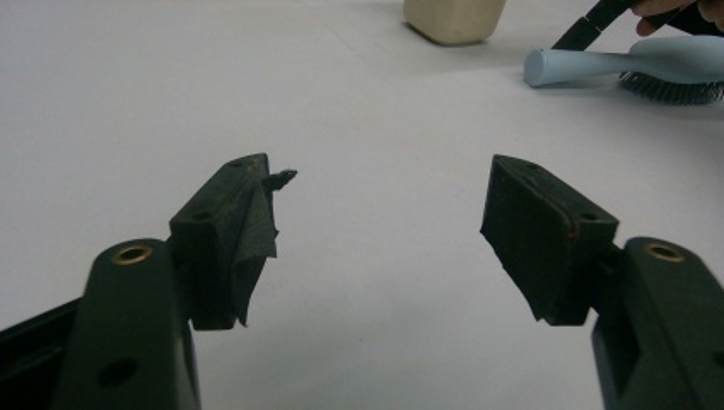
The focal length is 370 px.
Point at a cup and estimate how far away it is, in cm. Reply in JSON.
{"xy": [453, 19], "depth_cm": 34.7}
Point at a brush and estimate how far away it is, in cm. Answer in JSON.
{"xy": [615, 65], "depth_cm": 33.3}
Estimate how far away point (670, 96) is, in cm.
34.6
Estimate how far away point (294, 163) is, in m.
0.214
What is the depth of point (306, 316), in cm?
14.8
